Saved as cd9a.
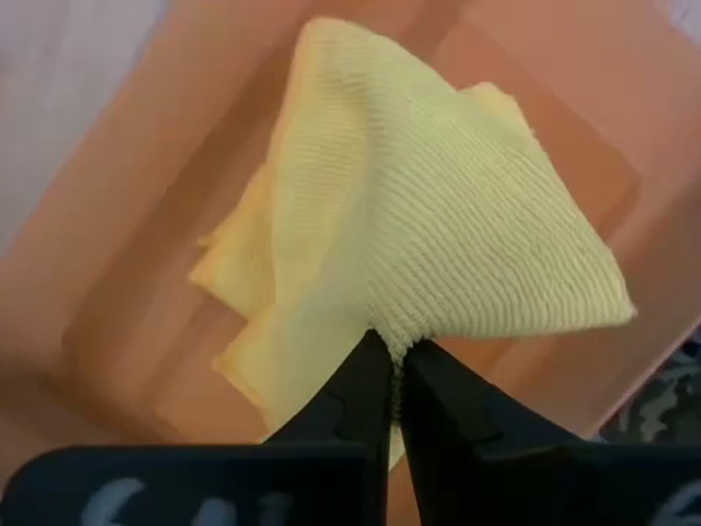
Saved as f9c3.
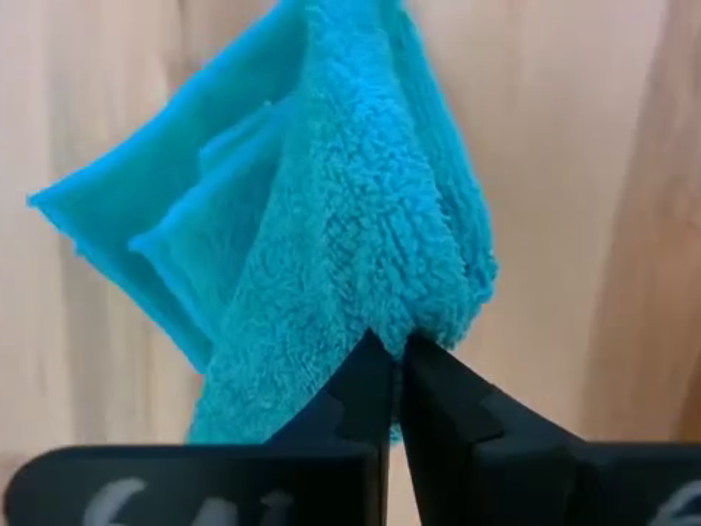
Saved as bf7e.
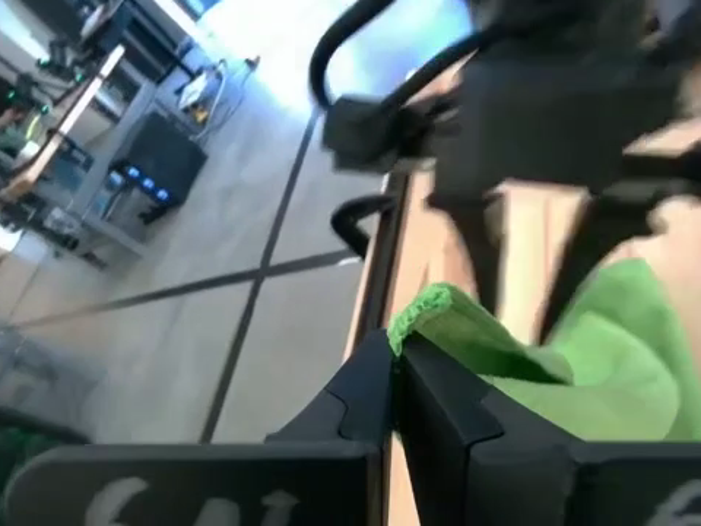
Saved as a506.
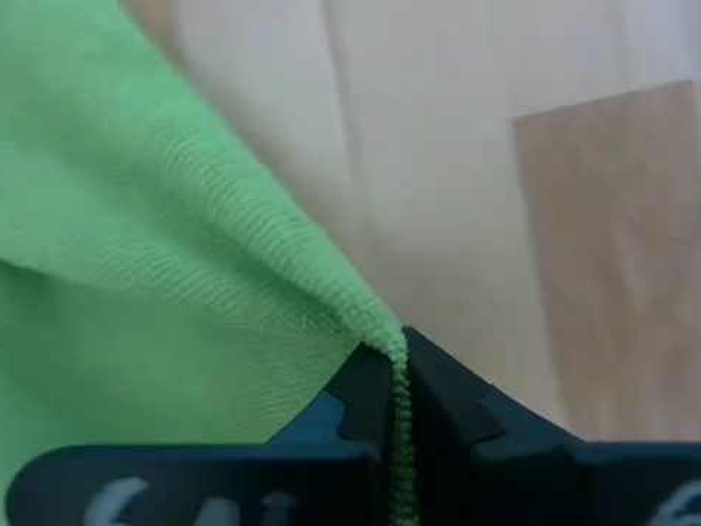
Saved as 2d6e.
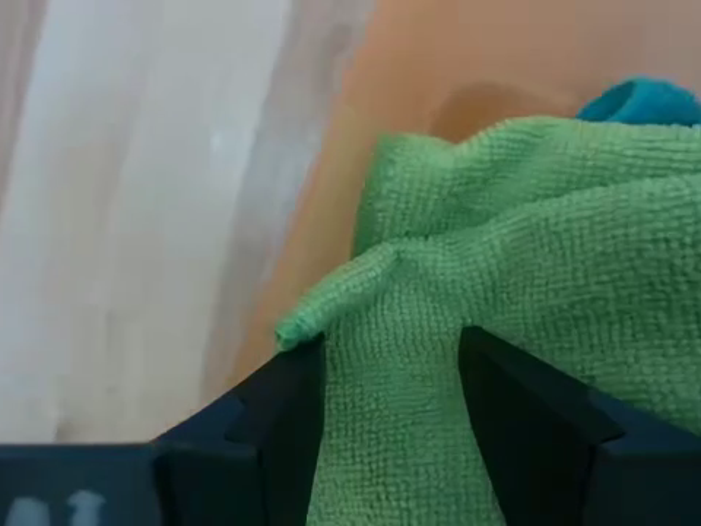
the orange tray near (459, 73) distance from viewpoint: 14.4 cm
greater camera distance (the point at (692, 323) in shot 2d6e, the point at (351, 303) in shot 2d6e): The point at (351, 303) in shot 2d6e
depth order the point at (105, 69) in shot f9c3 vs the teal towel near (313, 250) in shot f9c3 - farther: The point at (105, 69) in shot f9c3
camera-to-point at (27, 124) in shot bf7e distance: 305.1 cm
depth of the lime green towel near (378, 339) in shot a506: 9.6 cm
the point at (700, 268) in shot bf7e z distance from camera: 36.4 cm
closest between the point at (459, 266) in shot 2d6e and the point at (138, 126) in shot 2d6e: The point at (459, 266) in shot 2d6e
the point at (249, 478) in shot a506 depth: 3.5 cm
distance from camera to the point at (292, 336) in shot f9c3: 12.7 cm
